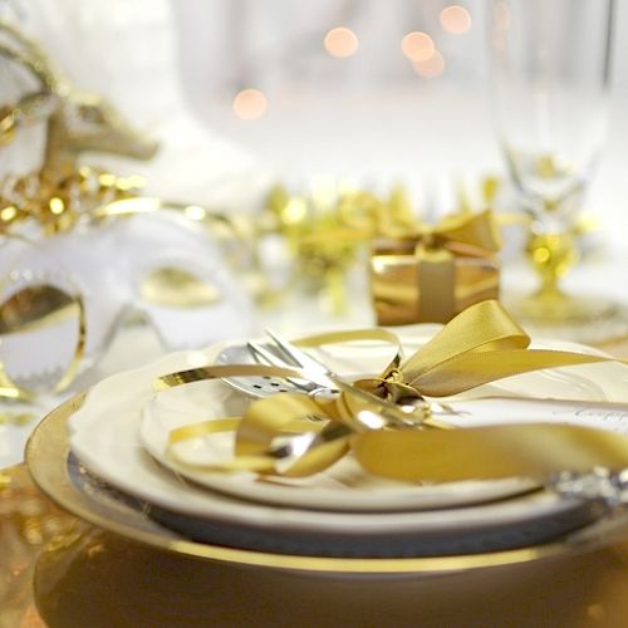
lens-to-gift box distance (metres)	1.02
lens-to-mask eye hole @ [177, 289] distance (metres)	1.16
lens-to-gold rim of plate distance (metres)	0.71
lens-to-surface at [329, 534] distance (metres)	0.67
